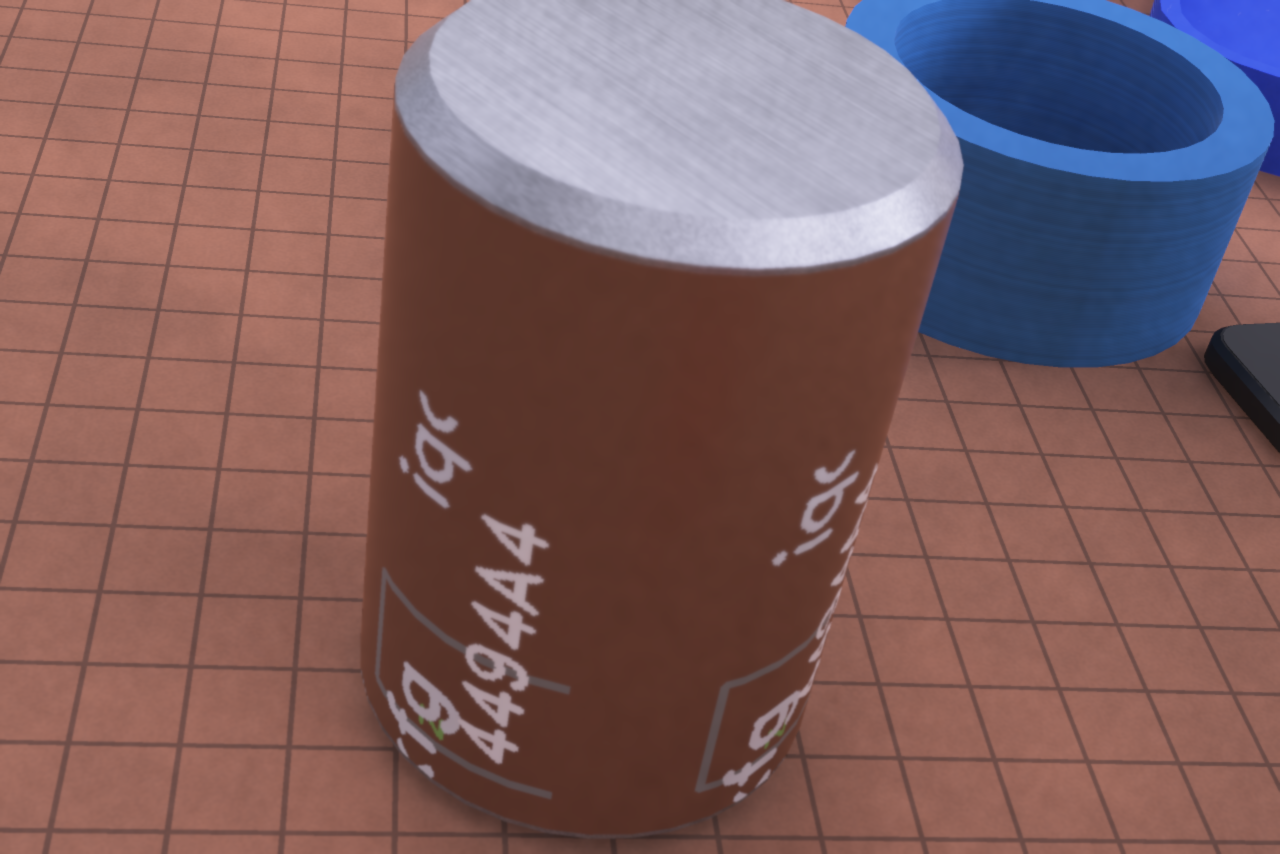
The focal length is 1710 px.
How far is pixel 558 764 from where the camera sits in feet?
0.802

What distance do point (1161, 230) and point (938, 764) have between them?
0.140 m

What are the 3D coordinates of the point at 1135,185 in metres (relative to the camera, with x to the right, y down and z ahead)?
(0.102, -0.050, 0.352)

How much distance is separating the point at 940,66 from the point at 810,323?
9.56 inches

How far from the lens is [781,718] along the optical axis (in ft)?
0.846

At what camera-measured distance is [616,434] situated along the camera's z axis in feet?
0.680

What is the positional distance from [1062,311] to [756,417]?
0.182 m

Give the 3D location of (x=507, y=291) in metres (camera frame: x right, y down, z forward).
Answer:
(-0.016, -0.016, 0.201)

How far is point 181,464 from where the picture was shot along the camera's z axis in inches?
12.31

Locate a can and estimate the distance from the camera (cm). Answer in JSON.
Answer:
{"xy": [633, 391], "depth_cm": 20.3}

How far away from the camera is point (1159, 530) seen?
33.9cm

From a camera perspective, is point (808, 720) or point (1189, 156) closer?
point (808, 720)

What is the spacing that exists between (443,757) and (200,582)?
0.206ft

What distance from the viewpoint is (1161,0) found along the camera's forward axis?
19.18 inches

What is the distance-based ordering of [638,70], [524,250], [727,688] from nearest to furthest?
[524,250], [638,70], [727,688]

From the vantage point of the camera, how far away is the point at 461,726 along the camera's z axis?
247 millimetres

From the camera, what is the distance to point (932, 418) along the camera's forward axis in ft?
1.174

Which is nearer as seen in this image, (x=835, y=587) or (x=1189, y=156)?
(x=835, y=587)
